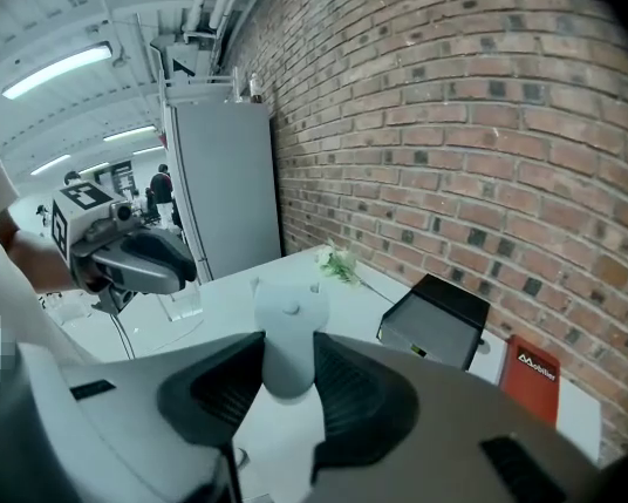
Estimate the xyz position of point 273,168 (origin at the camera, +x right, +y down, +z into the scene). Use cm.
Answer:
(-26.2, -56.1, 109.7)

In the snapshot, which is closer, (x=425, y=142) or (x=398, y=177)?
(x=425, y=142)

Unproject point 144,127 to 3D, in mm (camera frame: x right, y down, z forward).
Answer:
(-3640, -2783, 2337)

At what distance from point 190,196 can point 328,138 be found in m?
0.71

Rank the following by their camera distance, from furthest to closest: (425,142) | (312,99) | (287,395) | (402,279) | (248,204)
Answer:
(248,204) → (312,99) → (402,279) → (425,142) → (287,395)

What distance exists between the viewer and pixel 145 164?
347.1 centimetres

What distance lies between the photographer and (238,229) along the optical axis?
0.96 meters

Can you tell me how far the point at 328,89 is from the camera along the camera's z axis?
0.56m

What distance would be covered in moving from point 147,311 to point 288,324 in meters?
2.10

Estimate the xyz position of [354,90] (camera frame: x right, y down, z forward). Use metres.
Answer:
(0.155, -0.551, 0.484)

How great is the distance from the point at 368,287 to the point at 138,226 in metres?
0.60

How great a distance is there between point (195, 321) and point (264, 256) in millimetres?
905

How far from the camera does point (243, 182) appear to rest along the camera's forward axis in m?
0.89

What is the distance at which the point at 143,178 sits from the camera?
3553 millimetres

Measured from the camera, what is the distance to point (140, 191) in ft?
11.84

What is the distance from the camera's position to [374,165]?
0.55 m

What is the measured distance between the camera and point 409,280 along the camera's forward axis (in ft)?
1.87

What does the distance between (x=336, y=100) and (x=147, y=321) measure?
2152mm

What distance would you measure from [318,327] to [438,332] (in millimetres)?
375

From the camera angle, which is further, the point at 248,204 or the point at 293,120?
the point at 248,204

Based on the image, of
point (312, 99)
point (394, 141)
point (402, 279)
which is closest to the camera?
point (394, 141)

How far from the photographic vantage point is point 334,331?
0.42 meters

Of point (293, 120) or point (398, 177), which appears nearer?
point (398, 177)
